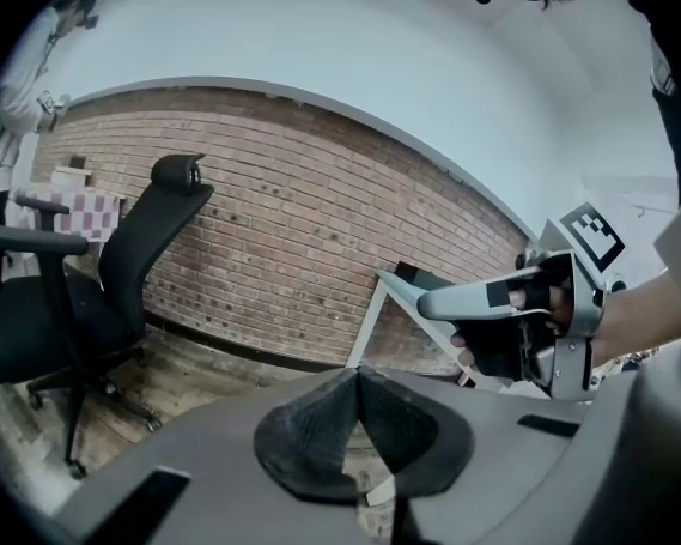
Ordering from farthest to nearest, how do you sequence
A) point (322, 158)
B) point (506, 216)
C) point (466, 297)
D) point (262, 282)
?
point (506, 216)
point (262, 282)
point (322, 158)
point (466, 297)

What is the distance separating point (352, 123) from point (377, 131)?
133 mm

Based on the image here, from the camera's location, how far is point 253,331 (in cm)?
95.4

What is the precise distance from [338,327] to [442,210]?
2.994ft

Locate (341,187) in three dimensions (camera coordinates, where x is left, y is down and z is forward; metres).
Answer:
(-0.002, -0.415, 0.840)

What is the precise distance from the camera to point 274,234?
2.801 ft

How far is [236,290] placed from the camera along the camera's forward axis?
2.925 ft

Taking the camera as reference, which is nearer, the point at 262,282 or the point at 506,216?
the point at 262,282

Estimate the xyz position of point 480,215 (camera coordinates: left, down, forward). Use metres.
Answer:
(-0.905, -0.387, 0.959)

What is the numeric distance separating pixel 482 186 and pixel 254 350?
1628 millimetres

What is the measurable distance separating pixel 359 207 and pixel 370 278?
1.230 feet

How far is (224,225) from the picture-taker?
81.1 centimetres

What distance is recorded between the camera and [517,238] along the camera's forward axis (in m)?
1.044

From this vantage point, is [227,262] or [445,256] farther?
[445,256]

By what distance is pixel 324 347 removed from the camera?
3.392 feet

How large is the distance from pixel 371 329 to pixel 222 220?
38.12 inches

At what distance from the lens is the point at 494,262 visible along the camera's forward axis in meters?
1.059

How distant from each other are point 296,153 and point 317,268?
0.575m

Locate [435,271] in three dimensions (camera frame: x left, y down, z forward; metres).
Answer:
(-0.571, -0.010, 1.007)

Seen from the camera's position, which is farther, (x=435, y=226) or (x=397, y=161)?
(x=435, y=226)

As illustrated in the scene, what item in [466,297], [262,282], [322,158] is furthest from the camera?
[262,282]

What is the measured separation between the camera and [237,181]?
2.531 feet

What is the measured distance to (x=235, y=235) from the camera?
829 mm
